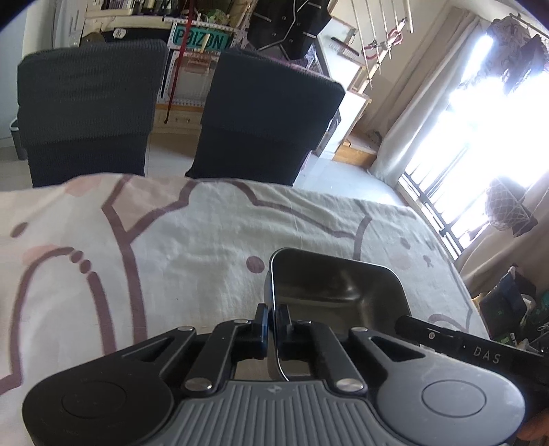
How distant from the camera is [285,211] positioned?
1.059 ft

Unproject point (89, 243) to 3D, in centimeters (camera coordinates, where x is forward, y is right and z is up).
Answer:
(19.6, -17.2, 0.7)

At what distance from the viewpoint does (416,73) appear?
75.39 inches

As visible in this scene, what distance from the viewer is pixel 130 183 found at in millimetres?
254

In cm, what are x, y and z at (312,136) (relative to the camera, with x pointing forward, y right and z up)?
(77.0, 12.6, 37.1)

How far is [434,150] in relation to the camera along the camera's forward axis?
216.3 cm

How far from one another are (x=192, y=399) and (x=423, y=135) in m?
2.832

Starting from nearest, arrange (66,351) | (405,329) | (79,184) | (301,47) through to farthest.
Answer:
(66,351) < (405,329) < (79,184) < (301,47)

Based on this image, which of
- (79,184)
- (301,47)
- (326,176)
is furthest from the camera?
(326,176)

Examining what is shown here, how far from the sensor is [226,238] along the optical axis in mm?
264

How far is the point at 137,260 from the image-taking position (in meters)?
0.209

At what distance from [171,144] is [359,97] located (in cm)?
151.5

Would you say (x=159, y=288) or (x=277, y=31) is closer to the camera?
(x=159, y=288)

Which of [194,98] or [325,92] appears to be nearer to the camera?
[325,92]

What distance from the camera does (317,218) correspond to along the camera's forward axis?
34.0cm

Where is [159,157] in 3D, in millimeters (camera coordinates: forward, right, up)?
(1421, -714, 582)

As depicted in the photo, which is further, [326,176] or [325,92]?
[326,176]

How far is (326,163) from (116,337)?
2.289 m

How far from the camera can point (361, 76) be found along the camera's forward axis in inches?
63.21

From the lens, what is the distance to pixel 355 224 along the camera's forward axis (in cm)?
36.6

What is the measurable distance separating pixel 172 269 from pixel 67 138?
57.7 centimetres

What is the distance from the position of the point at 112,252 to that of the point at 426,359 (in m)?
0.241

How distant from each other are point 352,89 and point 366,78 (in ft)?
0.555
